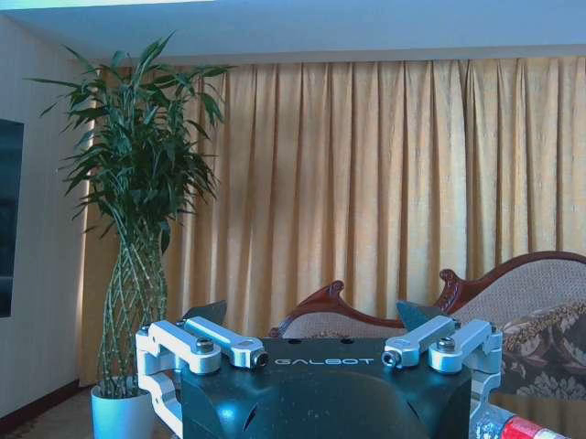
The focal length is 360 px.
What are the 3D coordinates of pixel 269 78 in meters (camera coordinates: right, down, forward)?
(-0.177, -1.034, 2.540)

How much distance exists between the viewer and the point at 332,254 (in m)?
2.45

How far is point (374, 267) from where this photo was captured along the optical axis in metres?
2.37

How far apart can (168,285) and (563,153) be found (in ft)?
9.12

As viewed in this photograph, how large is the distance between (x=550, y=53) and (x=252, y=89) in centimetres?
197.0

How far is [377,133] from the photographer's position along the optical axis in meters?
2.44

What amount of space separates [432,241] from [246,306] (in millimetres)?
1318

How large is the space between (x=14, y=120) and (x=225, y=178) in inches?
48.70

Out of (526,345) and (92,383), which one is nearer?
(526,345)

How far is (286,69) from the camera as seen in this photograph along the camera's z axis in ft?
8.31

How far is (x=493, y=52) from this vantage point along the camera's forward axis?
230.9 cm

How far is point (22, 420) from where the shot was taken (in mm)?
2076

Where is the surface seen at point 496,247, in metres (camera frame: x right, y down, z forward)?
(1.323, 0.151, 2.350)

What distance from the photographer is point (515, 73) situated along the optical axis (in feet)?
7.86

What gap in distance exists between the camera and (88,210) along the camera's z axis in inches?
100.05

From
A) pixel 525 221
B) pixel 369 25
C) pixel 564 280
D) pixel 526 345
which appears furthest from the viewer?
pixel 525 221

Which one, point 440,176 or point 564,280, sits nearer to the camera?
point 564,280

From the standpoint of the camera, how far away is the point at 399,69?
2.44 metres

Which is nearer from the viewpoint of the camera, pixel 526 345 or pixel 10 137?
pixel 526 345

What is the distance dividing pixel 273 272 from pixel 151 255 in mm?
872

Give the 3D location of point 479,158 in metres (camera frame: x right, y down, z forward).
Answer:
(1.215, -0.434, 2.363)

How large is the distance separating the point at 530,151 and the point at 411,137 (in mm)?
779

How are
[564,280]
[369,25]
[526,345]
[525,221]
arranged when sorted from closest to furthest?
[526,345] → [564,280] → [369,25] → [525,221]
